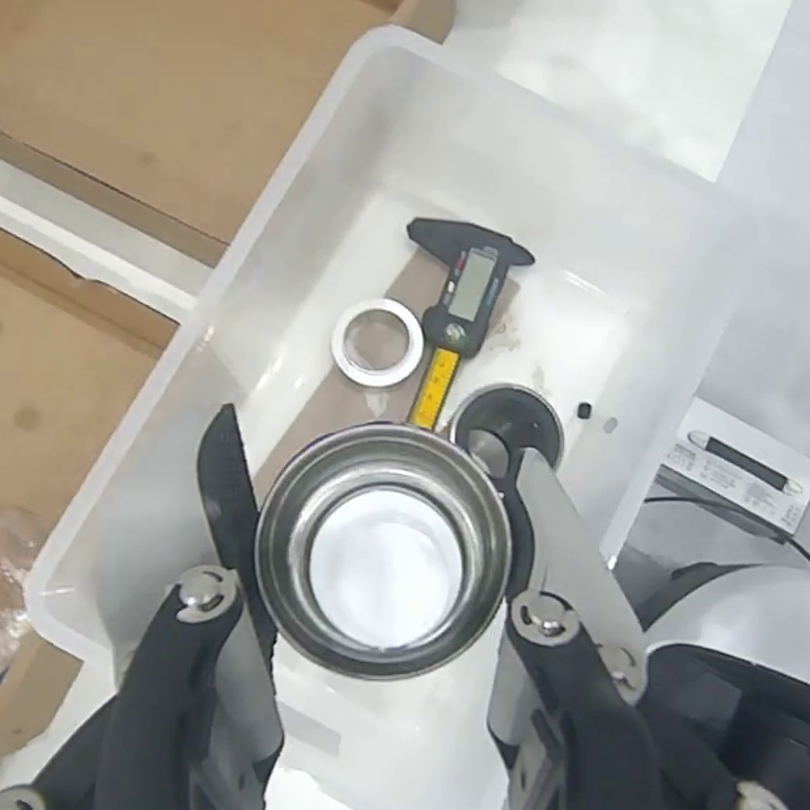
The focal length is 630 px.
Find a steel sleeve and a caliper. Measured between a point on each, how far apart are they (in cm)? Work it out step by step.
Steel sleeve: pixel (378, 558), depth ~ 10.9 cm
Caliper: pixel (467, 293), depth ~ 33.8 cm
Difference across the image ~ 11.8 cm
Depth difference = 33.8 - 10.9 = 22.9 cm
Total distance = sqrt(difference across the image**2 + depth difference**2) = sqrt(11.8**2 + 22.9**2) = 25.8 cm
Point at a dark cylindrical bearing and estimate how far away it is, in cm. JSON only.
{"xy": [514, 424], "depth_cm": 29.1}
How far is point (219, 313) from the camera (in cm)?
26.3
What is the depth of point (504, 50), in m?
0.380
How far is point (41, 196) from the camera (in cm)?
36.4
